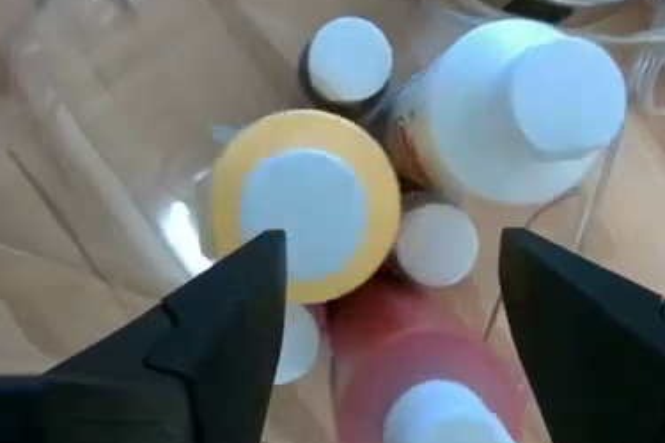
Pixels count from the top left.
Robot self-check: advance 6cm in gripper direction; still short of the yellow bottle at pixel (302, 201)? Write 1 for yes and 0 for no.
0
For alignment with the yellow bottle at pixel (302, 201), would you move the gripper left or right?
left
